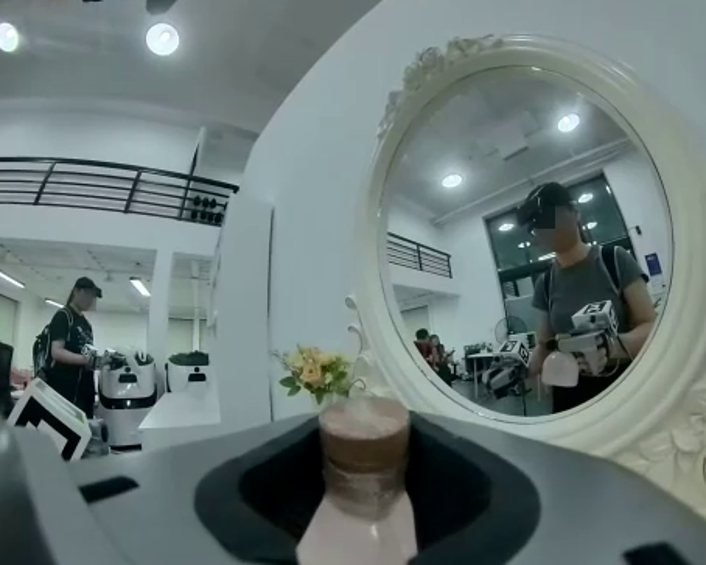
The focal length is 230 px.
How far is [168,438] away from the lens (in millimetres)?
717

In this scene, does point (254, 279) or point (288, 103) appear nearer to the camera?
point (254, 279)

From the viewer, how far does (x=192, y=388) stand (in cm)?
176.3

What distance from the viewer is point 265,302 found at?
45.10 inches

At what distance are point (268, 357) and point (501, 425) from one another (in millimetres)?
1059

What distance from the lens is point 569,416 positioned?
17.1 centimetres

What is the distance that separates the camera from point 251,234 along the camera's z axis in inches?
46.83

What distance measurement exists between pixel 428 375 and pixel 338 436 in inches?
12.17

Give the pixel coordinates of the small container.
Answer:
(356,528)

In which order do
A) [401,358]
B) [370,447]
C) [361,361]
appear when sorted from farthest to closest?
[361,361] > [401,358] > [370,447]

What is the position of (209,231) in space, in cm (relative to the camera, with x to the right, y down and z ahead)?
(-195.9, -71.9, 294.6)

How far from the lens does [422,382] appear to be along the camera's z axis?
33.4 centimetres

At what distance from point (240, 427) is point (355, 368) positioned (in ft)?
2.73

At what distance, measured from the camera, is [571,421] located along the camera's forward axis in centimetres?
16.4

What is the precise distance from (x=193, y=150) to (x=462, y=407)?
5.17 m

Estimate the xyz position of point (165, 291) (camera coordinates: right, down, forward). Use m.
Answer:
(-2.288, 0.077, 2.472)

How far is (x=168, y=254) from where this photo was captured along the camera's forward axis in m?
2.59

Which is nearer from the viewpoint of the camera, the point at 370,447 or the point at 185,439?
the point at 370,447
